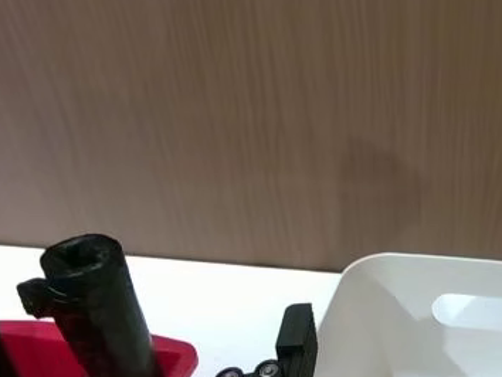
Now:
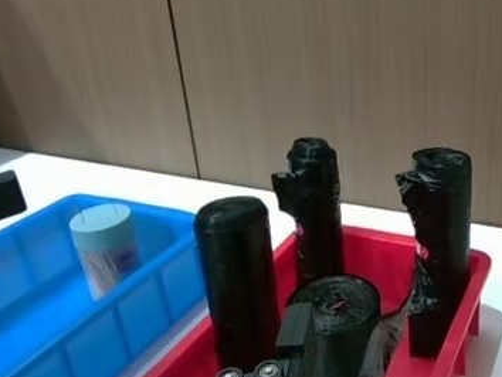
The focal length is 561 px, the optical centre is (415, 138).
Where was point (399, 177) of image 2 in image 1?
[21, 290]
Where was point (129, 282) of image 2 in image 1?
out of view
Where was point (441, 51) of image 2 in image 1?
[163, 72]
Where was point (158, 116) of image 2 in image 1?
out of view
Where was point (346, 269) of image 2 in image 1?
[34, 374]
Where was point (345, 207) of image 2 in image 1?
hidden
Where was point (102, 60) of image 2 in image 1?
out of view
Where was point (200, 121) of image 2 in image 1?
out of view
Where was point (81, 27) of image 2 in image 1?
out of view
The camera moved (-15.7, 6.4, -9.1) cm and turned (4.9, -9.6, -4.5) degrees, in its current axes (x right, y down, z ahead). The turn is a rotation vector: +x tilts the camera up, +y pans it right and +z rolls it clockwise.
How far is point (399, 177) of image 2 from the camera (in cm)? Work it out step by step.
Same point in image 1: (21, 290)
Lens distortion: too large to triangulate
Depth ≈ 42.2 cm
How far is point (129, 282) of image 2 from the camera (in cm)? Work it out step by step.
Same point in image 1: out of view, so can't triangulate
Depth ≈ 43.3 cm
